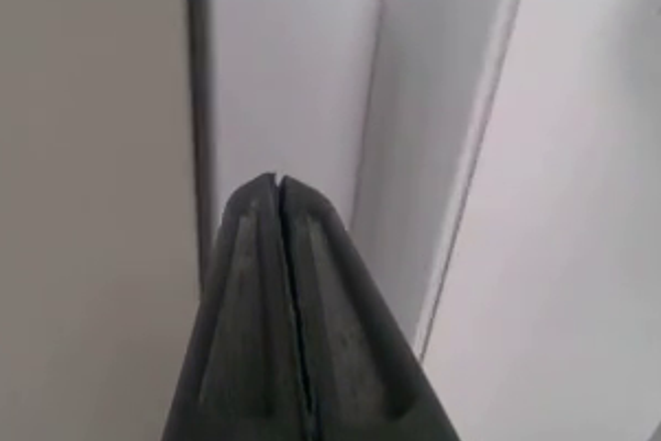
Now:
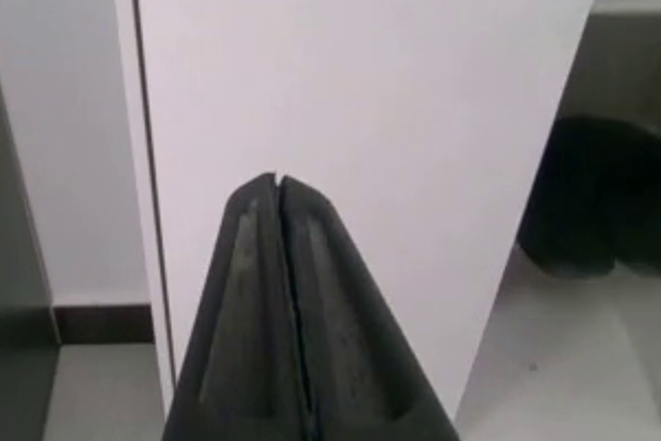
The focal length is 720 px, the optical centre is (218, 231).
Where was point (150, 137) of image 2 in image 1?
[445, 269]
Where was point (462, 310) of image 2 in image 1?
[654, 394]
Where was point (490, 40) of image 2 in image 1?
out of view
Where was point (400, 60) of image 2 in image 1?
[660, 220]
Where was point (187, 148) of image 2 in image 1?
[472, 277]
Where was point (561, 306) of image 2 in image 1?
out of view
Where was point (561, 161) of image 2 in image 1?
out of view
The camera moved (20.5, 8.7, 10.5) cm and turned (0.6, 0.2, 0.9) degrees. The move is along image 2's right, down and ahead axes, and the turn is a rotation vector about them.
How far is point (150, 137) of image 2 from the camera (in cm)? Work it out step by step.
Match in image 1: (445, 269)
Lens distortion: small
With the camera's turn undone = (445, 269) rotated by (-0.6, -0.2, -0.9) degrees = (443, 273)
Shift in x = 443 − 150 = 293 px
Pixels from centre = 443 − 218 = 225 px
Depth = (focal length × move right − pixels from centre × move ahead) / shift = (720 × 20.5 − 225 × 10.5) / 293 = (14760 − 2362.5) / 293 = 12397.5 / 293 = 42.3 cm
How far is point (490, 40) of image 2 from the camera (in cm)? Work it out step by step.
Match in image 1: out of view, so can't triangulate
Depth by eye ≈ 38.2 cm
